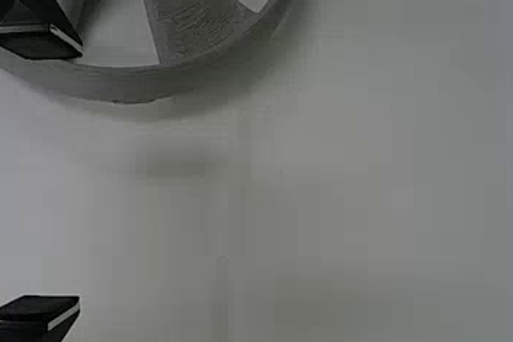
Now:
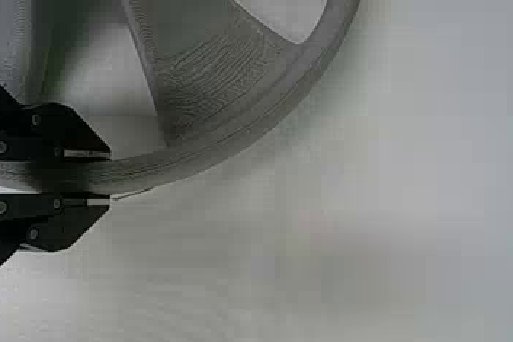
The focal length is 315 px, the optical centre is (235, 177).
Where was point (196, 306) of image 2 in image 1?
[182, 198]
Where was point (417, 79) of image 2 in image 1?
[343, 36]
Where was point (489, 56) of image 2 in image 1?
[394, 21]
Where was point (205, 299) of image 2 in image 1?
[189, 193]
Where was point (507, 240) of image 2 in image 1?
[416, 153]
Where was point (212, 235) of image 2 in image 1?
[193, 145]
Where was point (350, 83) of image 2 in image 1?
[294, 39]
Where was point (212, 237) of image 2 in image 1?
[193, 147]
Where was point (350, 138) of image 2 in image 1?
[295, 78]
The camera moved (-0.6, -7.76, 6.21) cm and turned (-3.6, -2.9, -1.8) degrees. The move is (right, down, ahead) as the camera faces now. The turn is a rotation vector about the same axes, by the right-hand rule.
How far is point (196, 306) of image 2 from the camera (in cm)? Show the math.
In image 1: (182, 198)
Lens distortion: small
With the camera's turn undone = (182, 198) rotated by (3.6, 2.9, 1.8) degrees = (198, 177)
Disparity in y = 177 − 306 = -129 px
Pixels from centre = 177 − 177 = 0 px
Depth = (focal length × move down − pixels from centre × move ahead) / disparity = (315 × (-7.76) − 0 × 6.21) / (-129) = (-2444.4 − 0) / (-129) = -2444.4 / (-129) = 18.9 cm
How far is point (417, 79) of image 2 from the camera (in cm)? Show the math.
In image 1: (343, 36)
Lens distortion: small
With the camera's turn undone = (343, 36) rotated by (3.6, 2.9, 1.8) degrees = (370, 12)
Disparity in y = 12 − 79 = -67 px
Pixels from centre = 12 − 177 = -165 px
Depth = (focal length × move down − pixels from centre × move ahead) / disparity = (315 × (-7.76) − (-165) × 6.21) / (-67) = (-2444.4 − (-1024.65)) / (-67) = -1419.75 / (-67) = 21.2 cm
